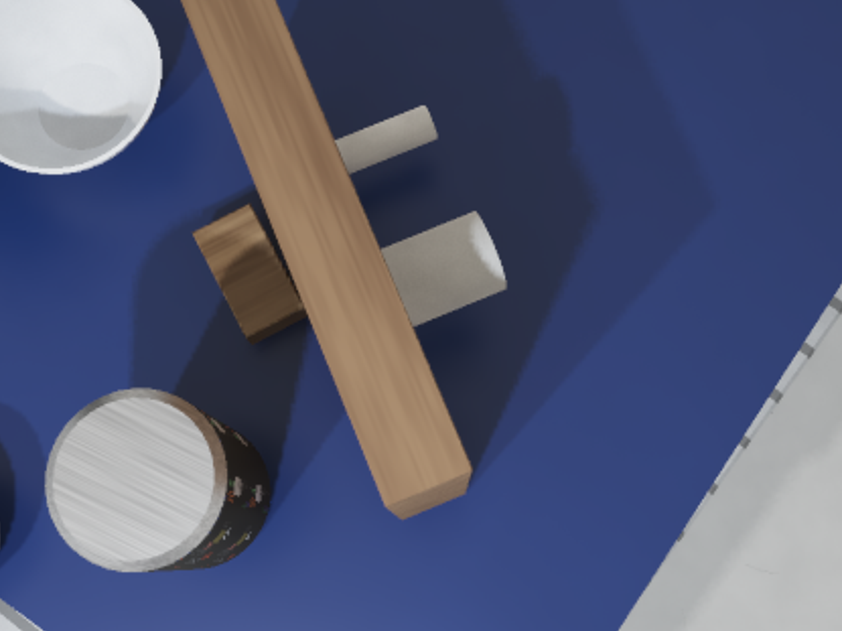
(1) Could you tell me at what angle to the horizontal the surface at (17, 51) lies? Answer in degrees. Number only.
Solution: 59
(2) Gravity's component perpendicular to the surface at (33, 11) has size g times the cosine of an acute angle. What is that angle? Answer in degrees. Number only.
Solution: 64
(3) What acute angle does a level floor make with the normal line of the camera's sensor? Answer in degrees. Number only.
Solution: 79
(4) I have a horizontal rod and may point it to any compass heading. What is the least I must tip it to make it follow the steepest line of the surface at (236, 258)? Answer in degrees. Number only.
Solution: 0
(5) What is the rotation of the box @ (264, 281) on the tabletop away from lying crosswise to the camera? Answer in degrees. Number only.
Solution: 62
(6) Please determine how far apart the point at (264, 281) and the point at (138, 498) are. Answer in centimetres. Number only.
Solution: 14.7
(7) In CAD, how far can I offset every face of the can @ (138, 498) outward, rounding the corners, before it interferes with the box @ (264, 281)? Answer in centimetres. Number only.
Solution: 3.9
